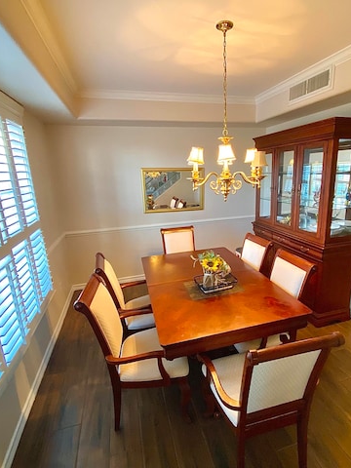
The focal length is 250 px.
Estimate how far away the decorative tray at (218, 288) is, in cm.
203.4
